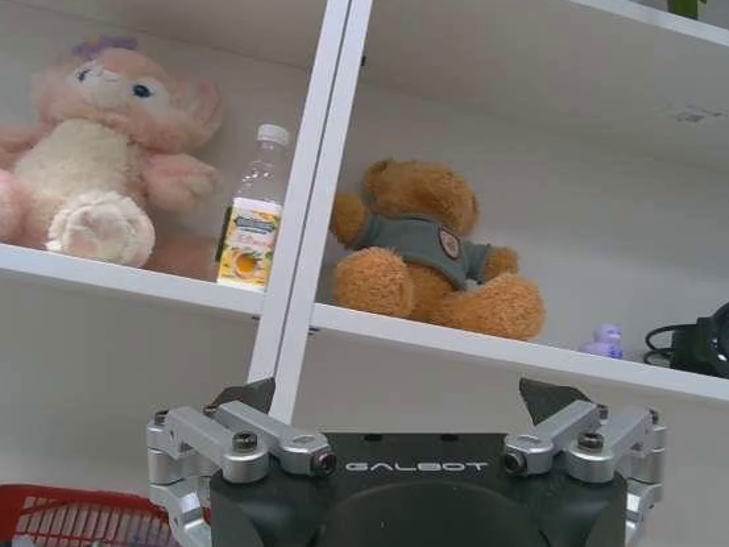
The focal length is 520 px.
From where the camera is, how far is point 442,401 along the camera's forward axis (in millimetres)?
646

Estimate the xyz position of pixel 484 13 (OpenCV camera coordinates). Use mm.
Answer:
(122, -264, 518)

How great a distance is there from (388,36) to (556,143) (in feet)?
0.960

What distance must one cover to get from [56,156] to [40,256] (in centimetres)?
15.6

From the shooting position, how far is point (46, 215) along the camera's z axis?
1.543 ft

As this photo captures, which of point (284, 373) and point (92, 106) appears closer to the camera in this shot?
point (284, 373)

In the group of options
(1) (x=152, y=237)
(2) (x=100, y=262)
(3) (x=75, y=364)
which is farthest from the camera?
(3) (x=75, y=364)

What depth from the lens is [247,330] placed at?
63.0cm

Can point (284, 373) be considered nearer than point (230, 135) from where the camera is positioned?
Yes

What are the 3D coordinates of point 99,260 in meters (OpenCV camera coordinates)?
(-0.214, -0.011, 0.418)

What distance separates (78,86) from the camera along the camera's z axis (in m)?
0.522

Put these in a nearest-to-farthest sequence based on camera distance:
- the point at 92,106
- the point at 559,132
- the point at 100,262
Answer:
the point at 100,262 → the point at 92,106 → the point at 559,132

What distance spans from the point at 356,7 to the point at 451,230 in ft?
0.822

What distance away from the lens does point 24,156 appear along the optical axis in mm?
499

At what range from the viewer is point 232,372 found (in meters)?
0.621

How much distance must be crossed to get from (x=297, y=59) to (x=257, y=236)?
1.105 ft

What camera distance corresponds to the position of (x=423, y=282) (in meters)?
0.525

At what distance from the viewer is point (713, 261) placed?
730 millimetres

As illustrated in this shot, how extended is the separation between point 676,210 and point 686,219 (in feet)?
0.063

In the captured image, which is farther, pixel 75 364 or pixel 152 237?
pixel 75 364

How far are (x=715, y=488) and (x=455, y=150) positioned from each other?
571 mm

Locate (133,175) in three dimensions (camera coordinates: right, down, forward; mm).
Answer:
(-234, -99, 524)

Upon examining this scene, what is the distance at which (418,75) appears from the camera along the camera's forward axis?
64.6 cm
